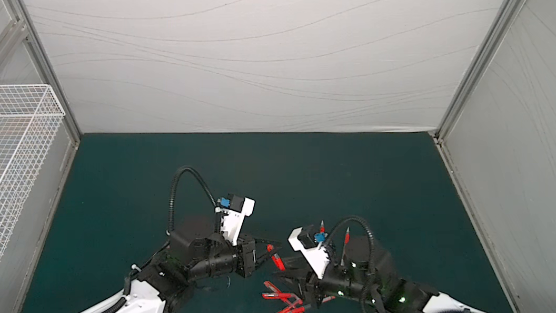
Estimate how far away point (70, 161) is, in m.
1.213
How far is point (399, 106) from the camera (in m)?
1.195
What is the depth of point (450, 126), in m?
1.228
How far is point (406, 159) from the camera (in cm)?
119.0
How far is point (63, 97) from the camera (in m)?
1.135
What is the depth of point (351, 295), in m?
0.666
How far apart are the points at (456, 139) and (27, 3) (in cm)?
127.5
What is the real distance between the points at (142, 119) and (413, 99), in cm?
84.3
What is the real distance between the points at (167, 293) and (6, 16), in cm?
78.8
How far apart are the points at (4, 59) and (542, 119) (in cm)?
121.1
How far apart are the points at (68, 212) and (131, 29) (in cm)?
53.2
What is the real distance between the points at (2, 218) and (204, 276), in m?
0.340
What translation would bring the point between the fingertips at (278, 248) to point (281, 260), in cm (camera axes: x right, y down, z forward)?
0.6, 2.2, 0.1
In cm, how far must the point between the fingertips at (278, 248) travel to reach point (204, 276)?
16.6
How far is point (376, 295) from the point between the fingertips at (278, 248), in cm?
21.0
